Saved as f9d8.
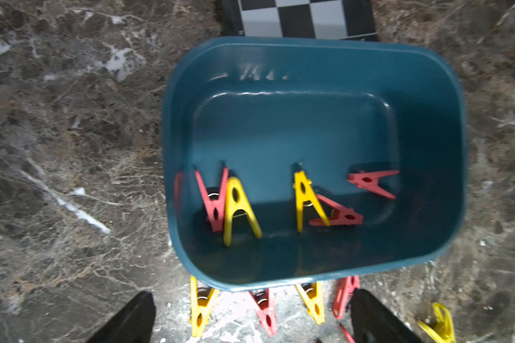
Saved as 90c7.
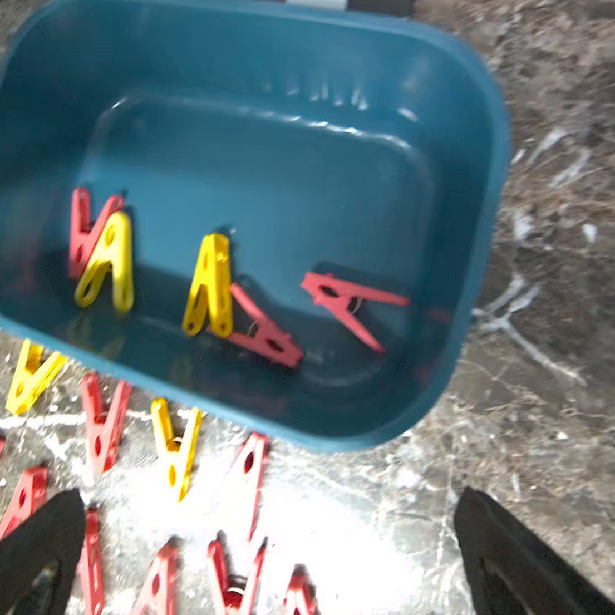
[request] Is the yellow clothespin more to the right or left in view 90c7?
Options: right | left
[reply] left
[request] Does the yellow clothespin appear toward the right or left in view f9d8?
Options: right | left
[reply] right
